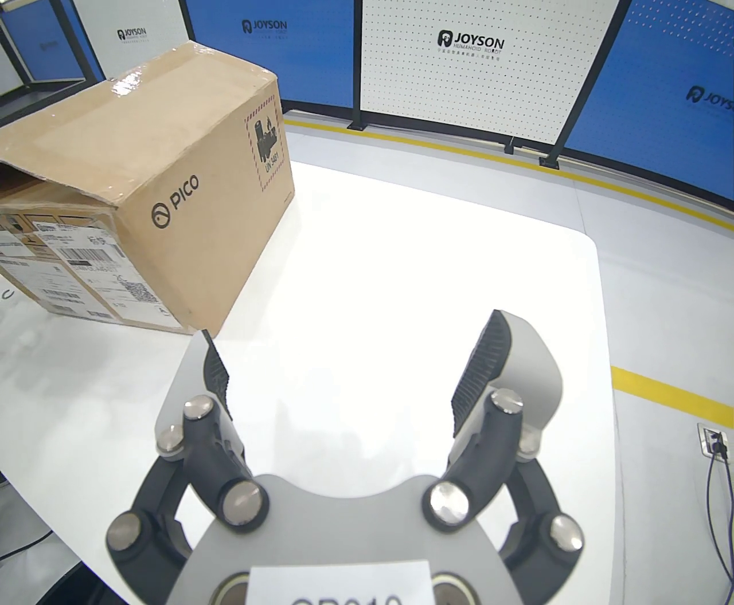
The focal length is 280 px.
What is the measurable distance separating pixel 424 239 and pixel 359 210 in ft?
0.376

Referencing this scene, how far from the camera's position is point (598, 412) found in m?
0.264

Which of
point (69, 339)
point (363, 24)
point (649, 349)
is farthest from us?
point (363, 24)

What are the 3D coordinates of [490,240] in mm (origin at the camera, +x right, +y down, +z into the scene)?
(198, -94, 410)

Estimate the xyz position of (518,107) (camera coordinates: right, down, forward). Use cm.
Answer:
(114.1, -140.3, 185.0)

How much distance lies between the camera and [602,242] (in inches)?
57.02

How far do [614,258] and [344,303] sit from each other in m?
1.729

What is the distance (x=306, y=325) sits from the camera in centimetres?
32.0

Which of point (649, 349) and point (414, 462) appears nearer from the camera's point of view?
point (414, 462)

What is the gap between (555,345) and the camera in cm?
30.9

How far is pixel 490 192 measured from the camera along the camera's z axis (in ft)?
5.620

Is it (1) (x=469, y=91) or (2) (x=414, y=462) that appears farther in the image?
(1) (x=469, y=91)

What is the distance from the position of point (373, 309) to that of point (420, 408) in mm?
123

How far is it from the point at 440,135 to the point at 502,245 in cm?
223.5

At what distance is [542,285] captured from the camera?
36.2 centimetres

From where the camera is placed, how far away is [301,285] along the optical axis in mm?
353

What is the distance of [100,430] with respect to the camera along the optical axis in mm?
250

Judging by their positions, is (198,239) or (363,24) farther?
(363,24)

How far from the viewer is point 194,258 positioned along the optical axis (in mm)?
257

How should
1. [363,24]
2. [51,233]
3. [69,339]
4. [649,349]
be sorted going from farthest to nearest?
[363,24], [649,349], [69,339], [51,233]

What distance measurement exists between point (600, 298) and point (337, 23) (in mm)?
2452

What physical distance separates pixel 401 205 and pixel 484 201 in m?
1.449

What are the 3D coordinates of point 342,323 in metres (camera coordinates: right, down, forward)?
(-0.019, 0.024, 0.322)
